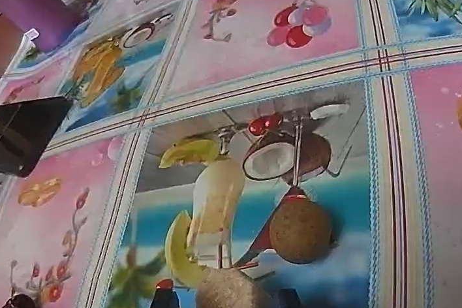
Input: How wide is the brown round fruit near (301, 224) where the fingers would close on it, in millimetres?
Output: 22 millimetres
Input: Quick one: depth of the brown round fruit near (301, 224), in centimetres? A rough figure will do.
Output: 13 centimetres
